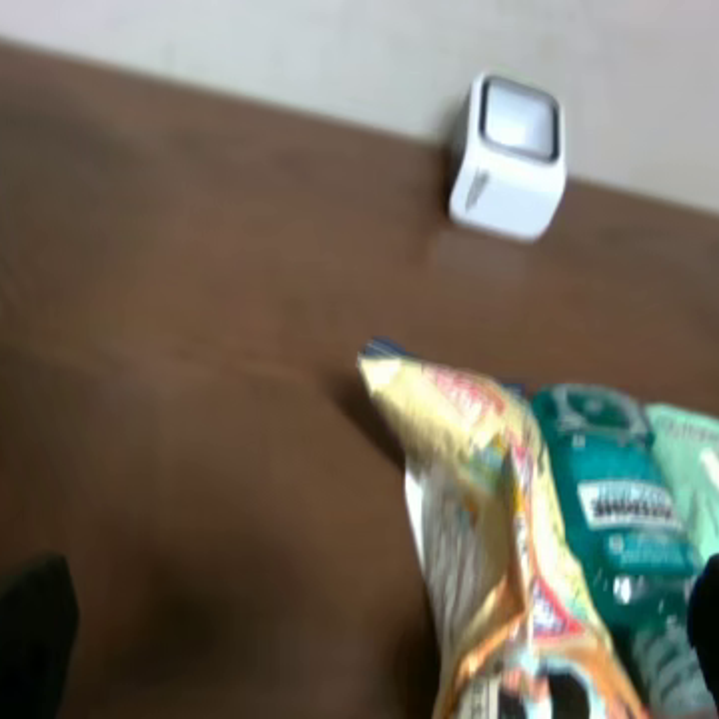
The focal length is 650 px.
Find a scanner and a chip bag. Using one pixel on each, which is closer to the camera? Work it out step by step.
Scanner: pixel (510, 154), depth ≈ 51.7 cm
Chip bag: pixel (504, 560), depth ≈ 25.3 cm
Comparison: 25.3 < 51.7
Answer: chip bag
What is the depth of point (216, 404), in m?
0.339
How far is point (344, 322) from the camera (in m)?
0.413
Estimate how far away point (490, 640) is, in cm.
22.2
